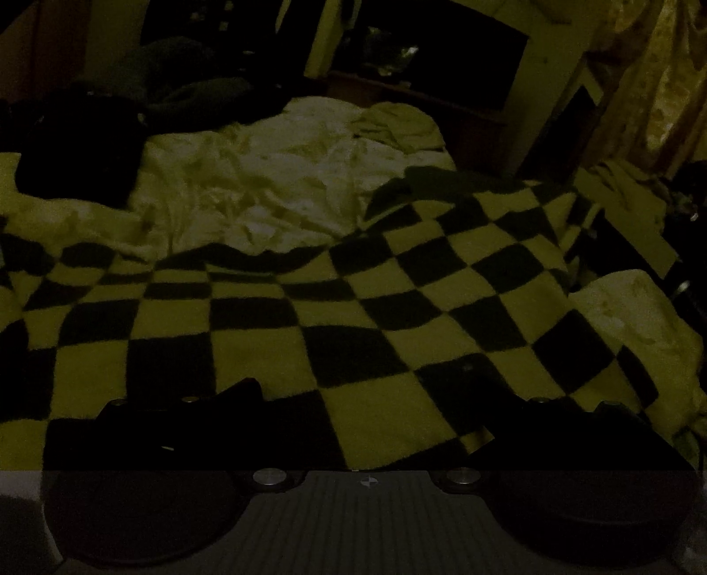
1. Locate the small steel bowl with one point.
This image doesn't seem to have a small steel bowl in it.
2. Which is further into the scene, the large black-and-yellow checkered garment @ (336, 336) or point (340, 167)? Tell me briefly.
Point (340, 167), I'd say.
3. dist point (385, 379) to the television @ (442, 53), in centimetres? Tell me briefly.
Somewhere around 208.9 cm.
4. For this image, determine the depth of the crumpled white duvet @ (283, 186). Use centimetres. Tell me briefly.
Its depth is about 49.8 cm.
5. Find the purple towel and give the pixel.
I can't tell, because I don't see any purple towel.
